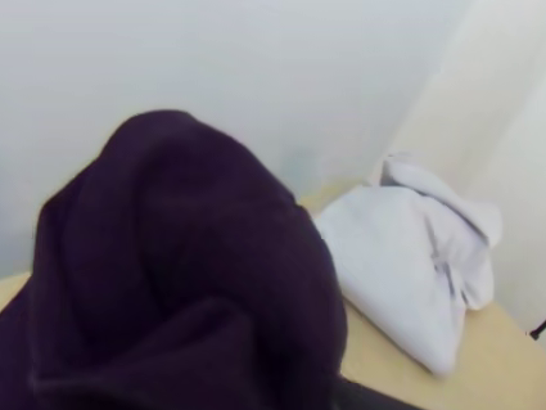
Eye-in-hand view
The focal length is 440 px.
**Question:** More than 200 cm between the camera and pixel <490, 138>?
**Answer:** no

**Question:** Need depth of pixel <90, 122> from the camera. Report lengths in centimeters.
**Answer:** I'd estimate 40.8 cm.

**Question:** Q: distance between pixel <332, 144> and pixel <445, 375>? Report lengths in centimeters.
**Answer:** roughly 47.2 cm

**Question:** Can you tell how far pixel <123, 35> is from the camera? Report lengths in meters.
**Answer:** It's 0.375 m away.

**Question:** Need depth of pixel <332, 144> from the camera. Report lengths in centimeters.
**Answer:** It's 75.9 cm away.

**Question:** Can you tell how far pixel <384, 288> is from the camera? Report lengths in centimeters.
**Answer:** 38.5 cm.

